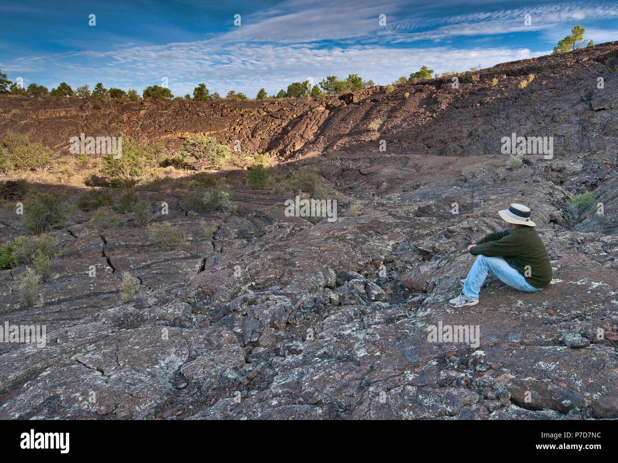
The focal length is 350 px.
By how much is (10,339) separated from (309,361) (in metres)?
3.72

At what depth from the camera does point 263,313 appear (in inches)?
182

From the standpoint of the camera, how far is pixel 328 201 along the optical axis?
11794 mm

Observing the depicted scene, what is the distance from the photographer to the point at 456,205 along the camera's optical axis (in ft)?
29.9

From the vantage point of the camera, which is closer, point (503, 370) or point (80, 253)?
point (503, 370)

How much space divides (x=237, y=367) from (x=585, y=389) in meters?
2.99

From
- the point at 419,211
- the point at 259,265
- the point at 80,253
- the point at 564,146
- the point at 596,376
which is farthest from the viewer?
the point at 564,146

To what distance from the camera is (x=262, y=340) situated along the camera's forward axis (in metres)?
4.23

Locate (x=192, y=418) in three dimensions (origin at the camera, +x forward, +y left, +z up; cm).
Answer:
(303, 99, -160)

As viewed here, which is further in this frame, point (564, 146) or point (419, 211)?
point (564, 146)

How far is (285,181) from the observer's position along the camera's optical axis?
15.4 meters

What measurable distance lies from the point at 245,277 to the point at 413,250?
3.12 m

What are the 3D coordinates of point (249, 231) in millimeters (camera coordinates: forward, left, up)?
(9023, 1516, 6)

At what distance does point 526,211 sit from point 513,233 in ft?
0.79

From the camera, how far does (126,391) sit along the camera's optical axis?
3.31m

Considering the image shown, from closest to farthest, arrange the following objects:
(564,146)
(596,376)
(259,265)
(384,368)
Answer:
(596,376), (384,368), (259,265), (564,146)

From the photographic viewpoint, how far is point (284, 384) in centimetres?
324

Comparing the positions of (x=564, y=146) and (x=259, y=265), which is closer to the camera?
(x=259, y=265)

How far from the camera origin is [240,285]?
569 centimetres

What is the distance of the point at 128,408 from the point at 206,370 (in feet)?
2.57

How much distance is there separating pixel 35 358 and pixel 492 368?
15.0ft

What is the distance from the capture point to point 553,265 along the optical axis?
4162 millimetres

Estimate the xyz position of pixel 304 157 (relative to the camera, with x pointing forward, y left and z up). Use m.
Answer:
(22.50, 0.31, 4.72)
